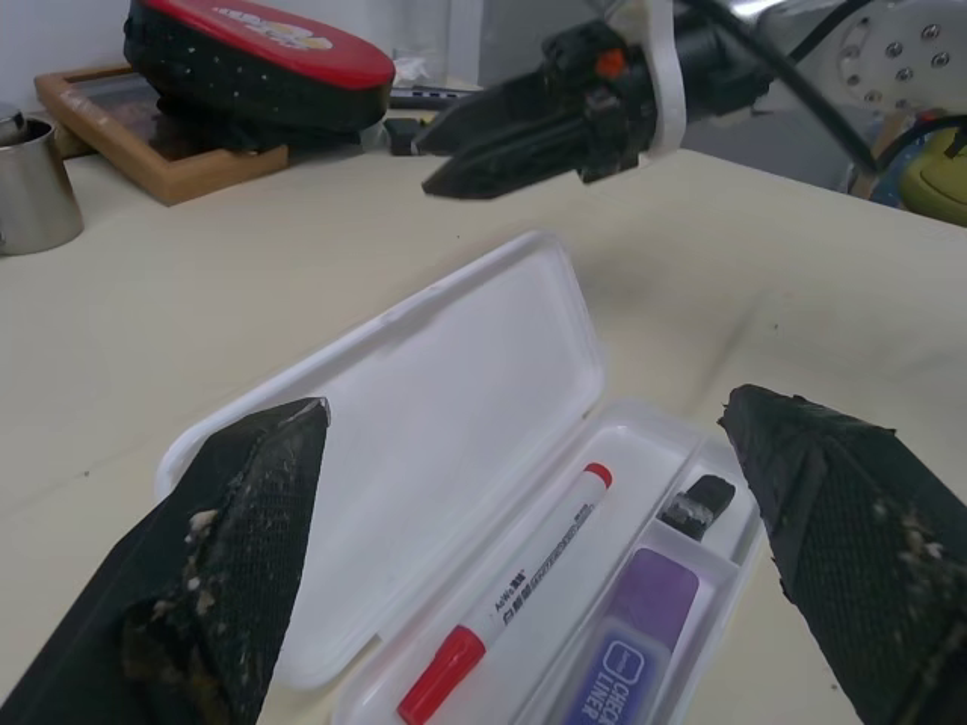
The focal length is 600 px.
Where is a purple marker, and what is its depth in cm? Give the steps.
Location: (612, 686)
Endpoints: (594, 633), (666, 668)
Size in the image = √((666 - 594)² + (668 - 633)²) = 80 px
True size ≈ 2.5 cm
Distance = focal length · true size / size in the image = 600 · 2.5 / 80 = 18.8 cm
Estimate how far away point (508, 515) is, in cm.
24.3
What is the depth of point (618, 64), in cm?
24.5
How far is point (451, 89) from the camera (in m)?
0.729
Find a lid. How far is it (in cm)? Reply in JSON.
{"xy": [455, 391], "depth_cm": 22.7}
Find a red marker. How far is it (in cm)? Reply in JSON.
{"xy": [478, 630], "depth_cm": 20.4}
